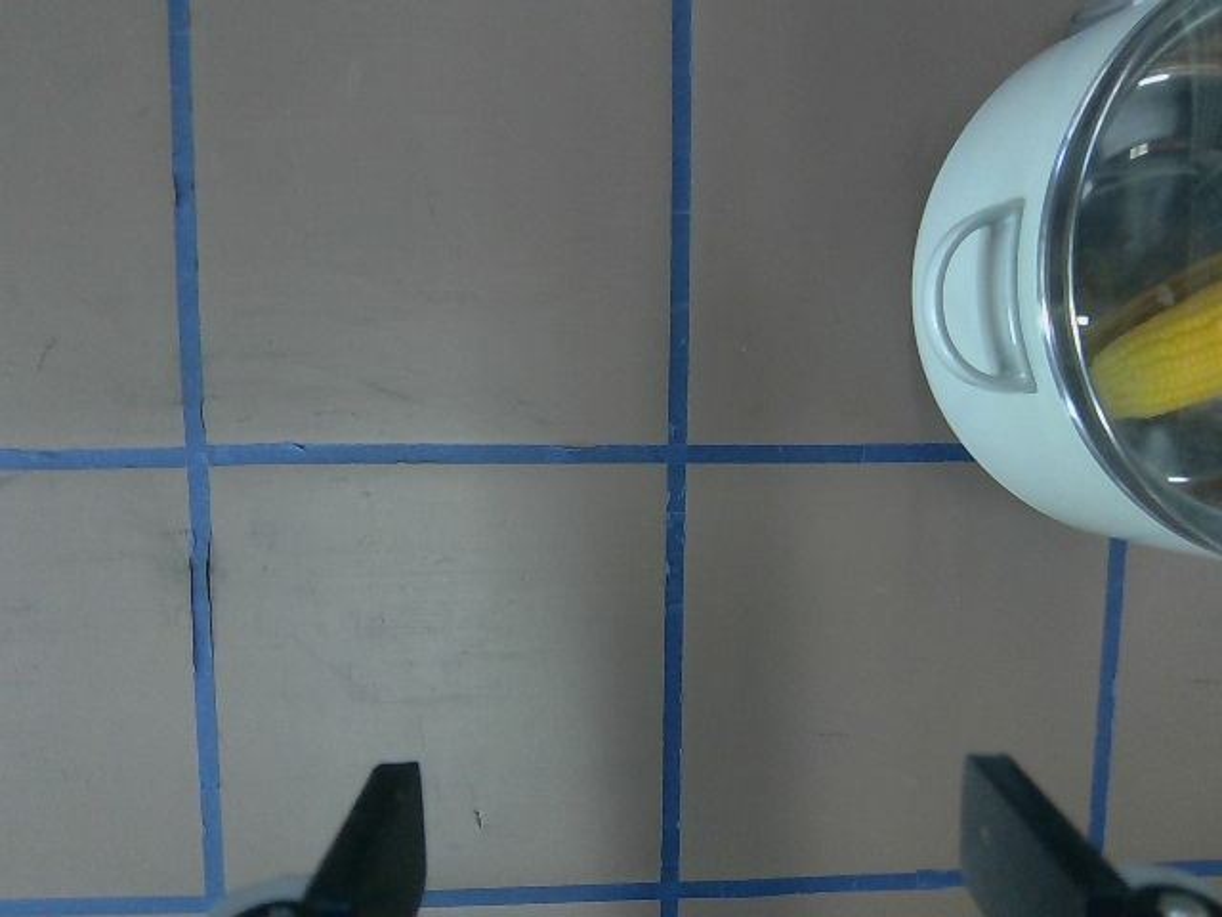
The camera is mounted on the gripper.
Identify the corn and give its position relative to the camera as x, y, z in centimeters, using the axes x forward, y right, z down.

[37.6, 23.1, -3.8]

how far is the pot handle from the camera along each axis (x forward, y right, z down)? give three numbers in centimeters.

[32.9, 14.2, -8.9]

